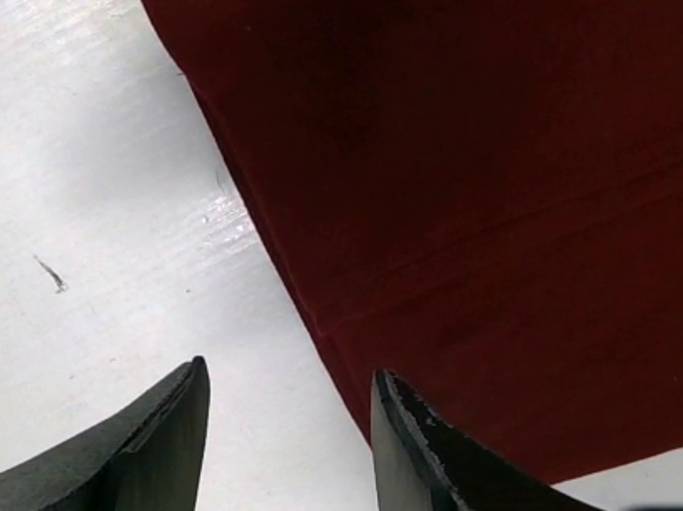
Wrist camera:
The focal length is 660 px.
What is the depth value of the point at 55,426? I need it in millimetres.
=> 232 millimetres.
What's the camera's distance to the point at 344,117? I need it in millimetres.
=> 181 millimetres.
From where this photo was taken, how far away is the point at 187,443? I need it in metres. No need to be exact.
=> 0.12 metres.
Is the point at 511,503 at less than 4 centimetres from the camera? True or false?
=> False.
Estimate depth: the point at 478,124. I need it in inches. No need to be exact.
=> 7 inches.
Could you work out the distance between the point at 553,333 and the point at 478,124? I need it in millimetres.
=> 80 millimetres.
